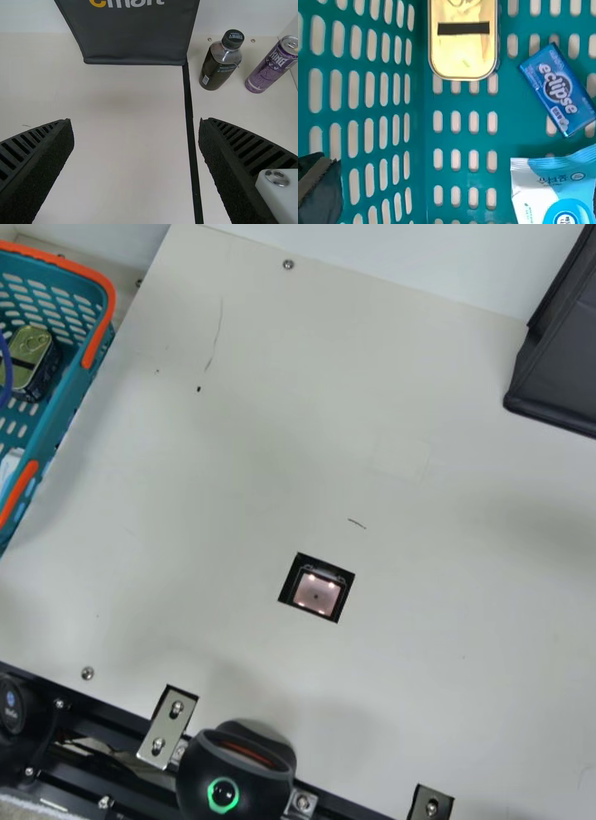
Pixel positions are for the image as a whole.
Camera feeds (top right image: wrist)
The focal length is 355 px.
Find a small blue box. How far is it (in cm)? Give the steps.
Location: (561, 90)
Opposite edges: (535, 54), (582, 127)
Span in the image = √((582 − 535)² + (127 − 54)²) = 87 px
Real span ≈ 7.5 cm
Distance = focal length × real span / span in the image = 355 × 7.5 / 87 = 30.6 cm
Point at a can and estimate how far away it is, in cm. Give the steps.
Location: (463, 13)
Opposite edges: (428, 15), (496, 15)
Span in the image = 496 − 428 = 68 px
Real span ≈ 5.5 cm
Distance = focal length × real span / span in the image = 355 × 5.5 / 68 = 28.7 cm
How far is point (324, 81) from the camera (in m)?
0.210
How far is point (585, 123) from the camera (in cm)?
30.6
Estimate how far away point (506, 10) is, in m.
0.323
